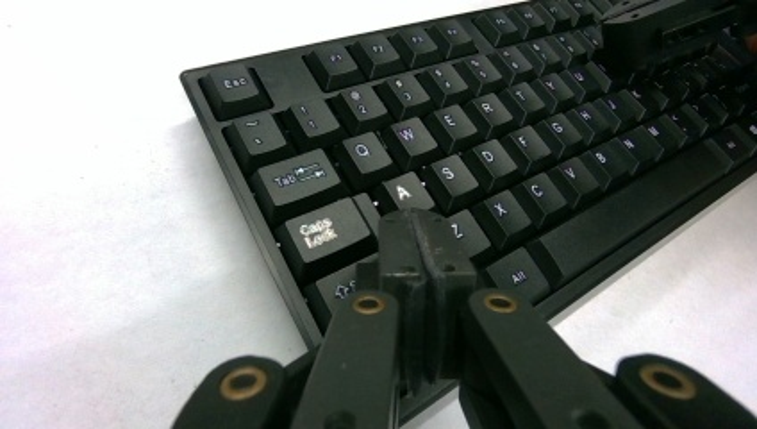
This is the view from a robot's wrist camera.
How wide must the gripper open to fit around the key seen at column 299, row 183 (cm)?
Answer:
1.8 cm
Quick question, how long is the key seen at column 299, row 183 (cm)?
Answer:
2.5 cm
